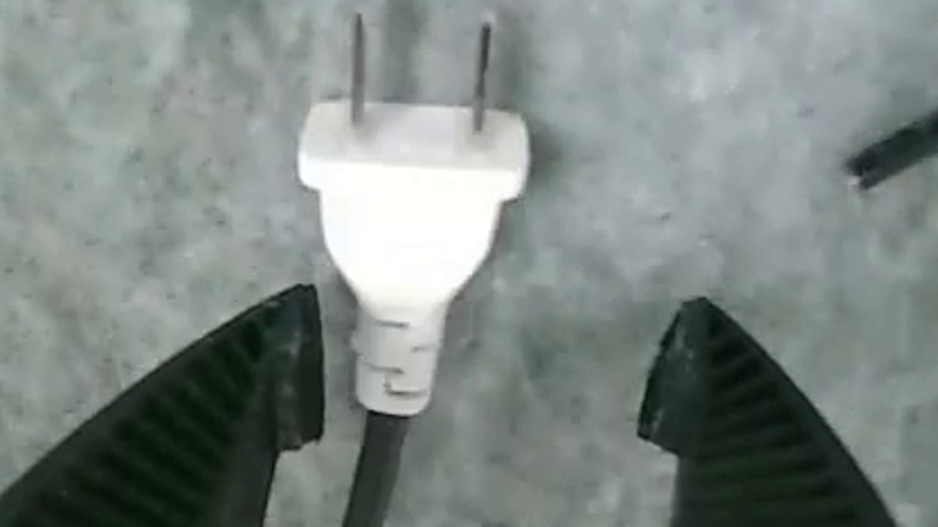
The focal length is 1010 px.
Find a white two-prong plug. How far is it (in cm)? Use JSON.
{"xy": [415, 181], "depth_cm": 10.9}
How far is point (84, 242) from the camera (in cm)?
12.4
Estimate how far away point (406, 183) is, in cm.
10.9
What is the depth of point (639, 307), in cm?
12.8
